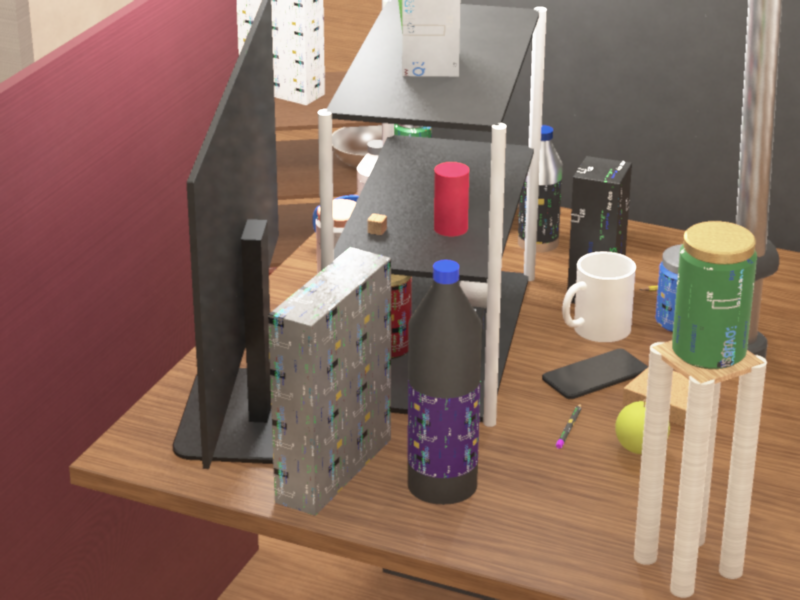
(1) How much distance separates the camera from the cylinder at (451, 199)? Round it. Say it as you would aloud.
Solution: Eight feet.
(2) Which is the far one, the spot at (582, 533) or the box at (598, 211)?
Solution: The box at (598, 211).
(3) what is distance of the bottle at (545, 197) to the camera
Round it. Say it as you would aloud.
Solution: Nine feet.
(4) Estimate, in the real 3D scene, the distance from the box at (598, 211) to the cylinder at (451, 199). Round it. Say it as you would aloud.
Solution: One foot.
